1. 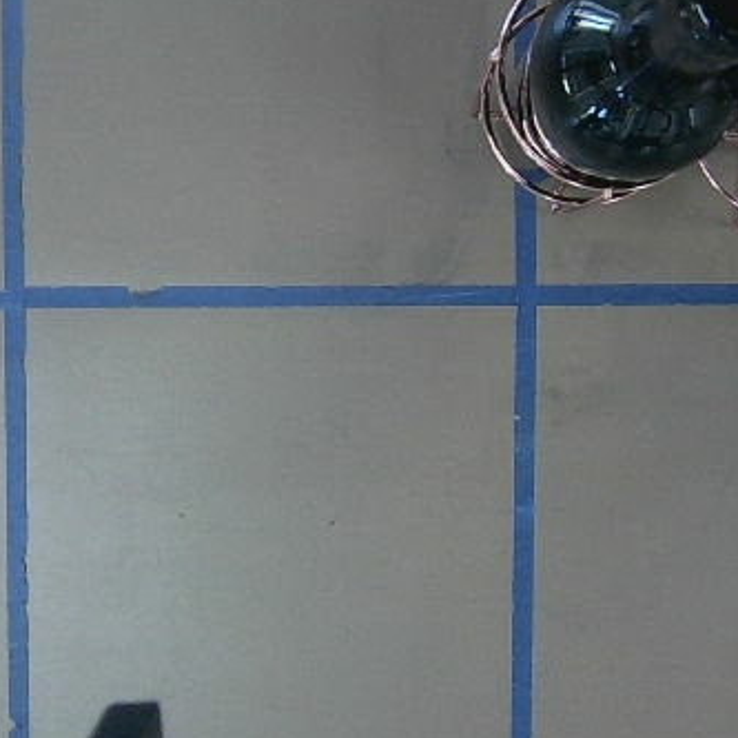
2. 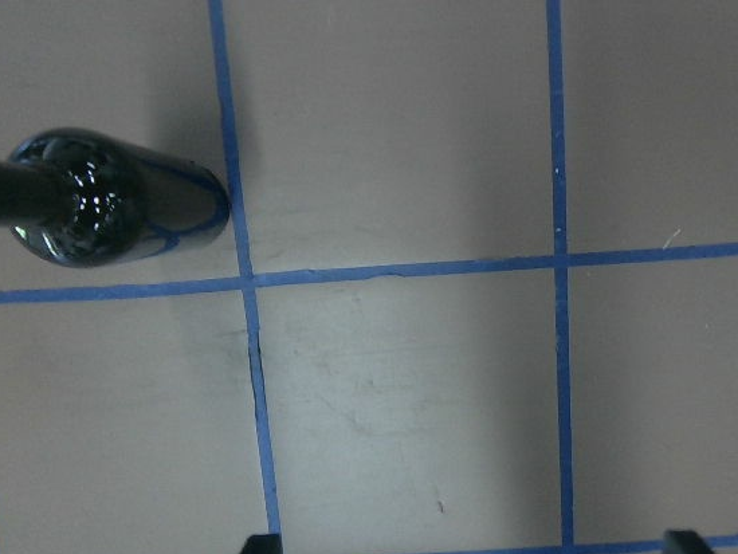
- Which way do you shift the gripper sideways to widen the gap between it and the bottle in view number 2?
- Right
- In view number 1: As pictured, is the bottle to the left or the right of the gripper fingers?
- Right
